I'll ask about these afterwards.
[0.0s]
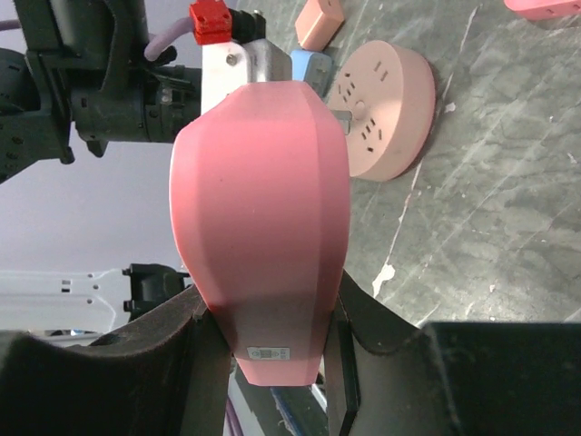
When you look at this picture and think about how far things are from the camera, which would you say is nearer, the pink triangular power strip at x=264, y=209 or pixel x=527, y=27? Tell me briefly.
That's the pink triangular power strip at x=264, y=209.
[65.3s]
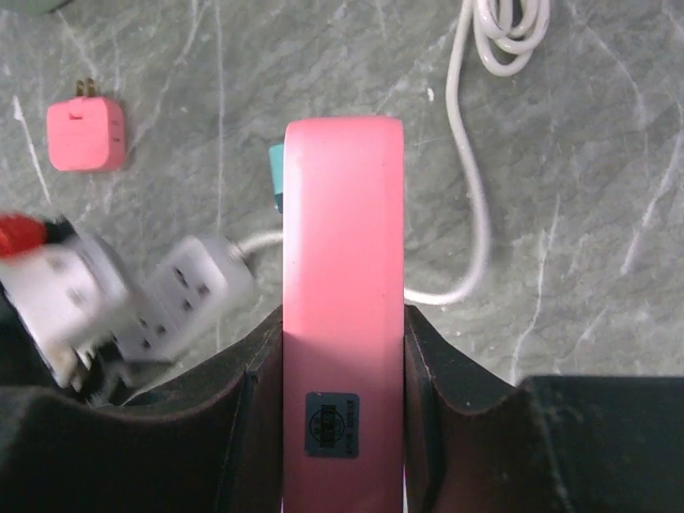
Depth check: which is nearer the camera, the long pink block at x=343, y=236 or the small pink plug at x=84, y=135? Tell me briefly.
Going with the long pink block.
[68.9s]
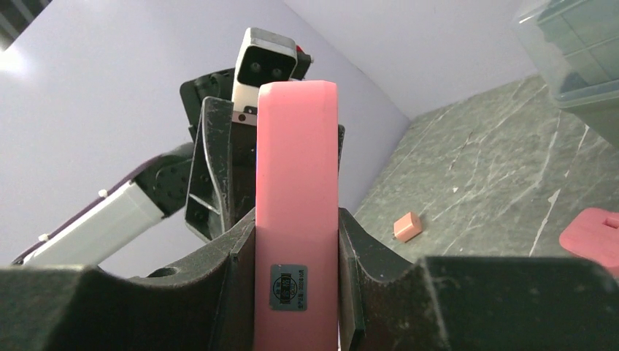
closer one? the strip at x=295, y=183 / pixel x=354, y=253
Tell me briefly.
pixel x=354, y=253
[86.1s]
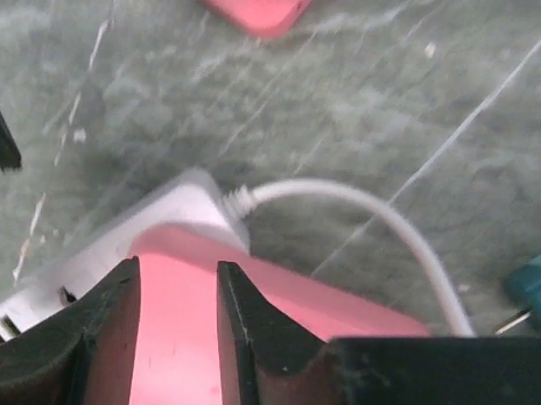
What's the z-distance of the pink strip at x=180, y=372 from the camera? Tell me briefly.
It's 197 mm away.
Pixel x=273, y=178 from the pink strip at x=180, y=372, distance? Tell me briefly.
Just about 102 mm.
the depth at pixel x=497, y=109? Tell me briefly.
Looks like 238 mm.
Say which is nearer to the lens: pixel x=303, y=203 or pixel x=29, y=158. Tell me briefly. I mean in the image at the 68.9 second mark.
Looks like pixel x=303, y=203.
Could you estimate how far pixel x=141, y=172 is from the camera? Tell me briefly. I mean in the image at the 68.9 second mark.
Its depth is about 329 mm.
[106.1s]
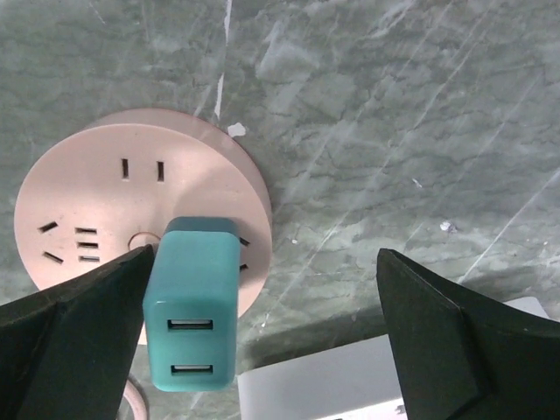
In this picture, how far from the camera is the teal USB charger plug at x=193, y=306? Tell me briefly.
I'd estimate 113 mm.
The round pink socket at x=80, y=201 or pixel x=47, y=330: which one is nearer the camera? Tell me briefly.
The closer one is pixel x=47, y=330.
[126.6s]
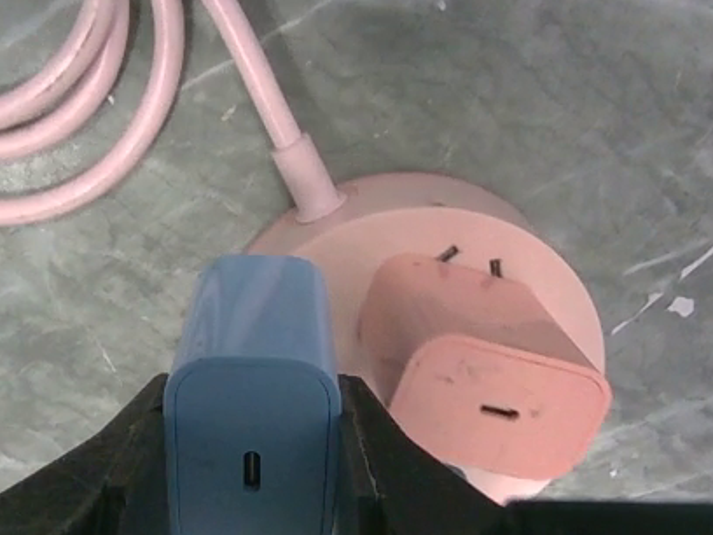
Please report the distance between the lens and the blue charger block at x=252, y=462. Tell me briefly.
The camera is 120 mm from the blue charger block at x=252, y=462.
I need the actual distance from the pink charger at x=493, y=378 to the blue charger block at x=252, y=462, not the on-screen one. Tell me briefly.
~50 mm
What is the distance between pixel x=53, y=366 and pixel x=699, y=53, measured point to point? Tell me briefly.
Around 193 mm, point to point.
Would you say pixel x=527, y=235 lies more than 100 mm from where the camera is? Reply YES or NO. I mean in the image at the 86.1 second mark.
YES
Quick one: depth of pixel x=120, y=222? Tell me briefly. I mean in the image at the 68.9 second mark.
351 mm.
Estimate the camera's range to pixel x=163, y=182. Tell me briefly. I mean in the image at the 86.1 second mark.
Depth: 256 mm.
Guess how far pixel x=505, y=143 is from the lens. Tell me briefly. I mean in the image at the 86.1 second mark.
It's about 237 mm away.
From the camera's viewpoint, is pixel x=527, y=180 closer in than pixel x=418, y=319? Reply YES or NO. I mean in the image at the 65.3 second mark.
NO
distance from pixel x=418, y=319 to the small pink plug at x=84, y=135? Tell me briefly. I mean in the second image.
Roughly 352 mm.
